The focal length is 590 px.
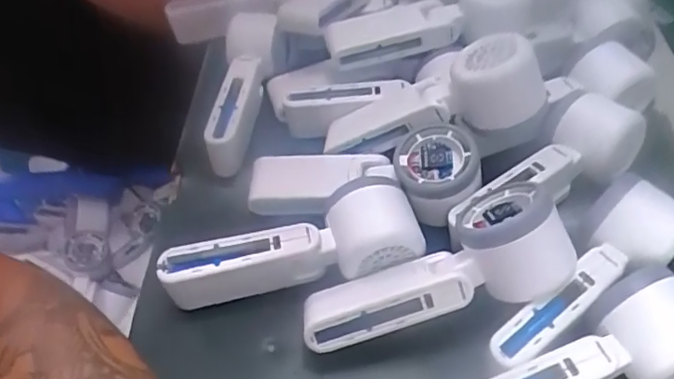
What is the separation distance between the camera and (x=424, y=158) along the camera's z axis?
402mm

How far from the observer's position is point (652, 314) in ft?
1.08

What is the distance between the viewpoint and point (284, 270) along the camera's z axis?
0.38 meters

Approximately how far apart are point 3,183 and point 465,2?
2.540 ft

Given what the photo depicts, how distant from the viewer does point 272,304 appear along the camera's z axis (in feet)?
1.29

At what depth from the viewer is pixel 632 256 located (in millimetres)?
370

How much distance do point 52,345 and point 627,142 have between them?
388mm

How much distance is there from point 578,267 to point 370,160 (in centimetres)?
15.9

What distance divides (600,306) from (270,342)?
7.95 inches

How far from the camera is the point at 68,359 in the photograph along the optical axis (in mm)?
303

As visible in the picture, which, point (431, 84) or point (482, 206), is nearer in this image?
point (482, 206)

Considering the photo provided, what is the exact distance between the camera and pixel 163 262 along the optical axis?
0.38 metres

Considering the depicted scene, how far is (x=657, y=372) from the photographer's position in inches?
12.68

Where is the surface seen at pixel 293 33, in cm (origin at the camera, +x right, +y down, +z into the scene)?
(-3.4, -12.3, 46.1)

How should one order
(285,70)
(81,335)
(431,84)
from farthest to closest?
(285,70)
(431,84)
(81,335)

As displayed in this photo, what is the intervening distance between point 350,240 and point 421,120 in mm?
98

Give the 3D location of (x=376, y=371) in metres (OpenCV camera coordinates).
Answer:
(0.025, 0.113, 0.368)

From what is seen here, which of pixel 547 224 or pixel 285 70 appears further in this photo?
pixel 285 70

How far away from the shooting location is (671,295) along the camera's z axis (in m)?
0.33

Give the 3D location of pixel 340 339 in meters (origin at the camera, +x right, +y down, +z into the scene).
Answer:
(0.002, 0.089, 0.351)

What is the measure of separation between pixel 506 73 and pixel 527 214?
0.11 metres

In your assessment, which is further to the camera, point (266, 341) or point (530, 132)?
point (530, 132)

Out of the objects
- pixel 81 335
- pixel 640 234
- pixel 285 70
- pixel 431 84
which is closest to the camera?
pixel 81 335
